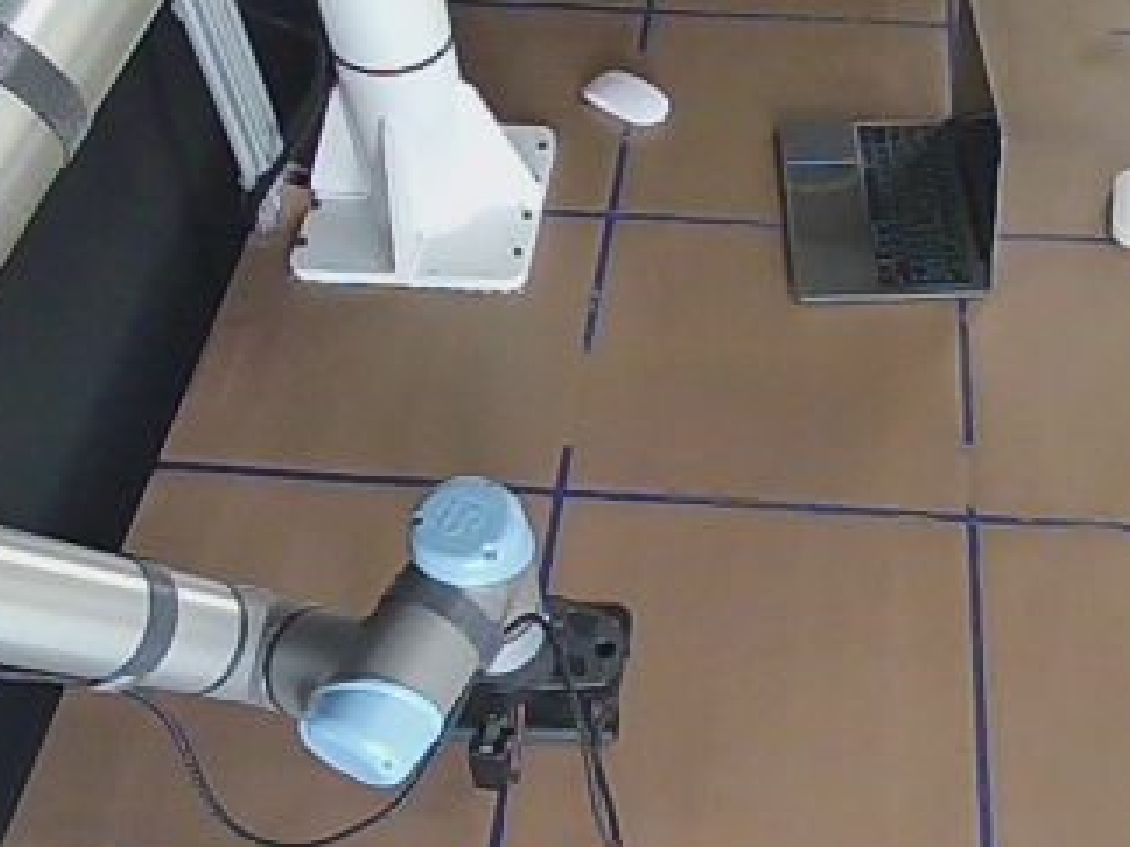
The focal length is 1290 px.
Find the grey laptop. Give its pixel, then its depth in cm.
(911, 204), 149.3 cm
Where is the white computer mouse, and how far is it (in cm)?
(634, 99), 157.0 cm
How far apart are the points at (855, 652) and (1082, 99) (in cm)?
86.8
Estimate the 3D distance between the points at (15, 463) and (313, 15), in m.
0.521
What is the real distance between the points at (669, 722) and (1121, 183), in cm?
85.4
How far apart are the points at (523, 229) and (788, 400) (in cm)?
37.8
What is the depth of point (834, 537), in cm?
122.7
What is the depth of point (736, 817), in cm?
106.4
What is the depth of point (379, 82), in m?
1.290
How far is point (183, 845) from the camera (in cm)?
105.2
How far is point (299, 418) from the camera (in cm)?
131.0
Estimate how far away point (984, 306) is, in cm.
139.8
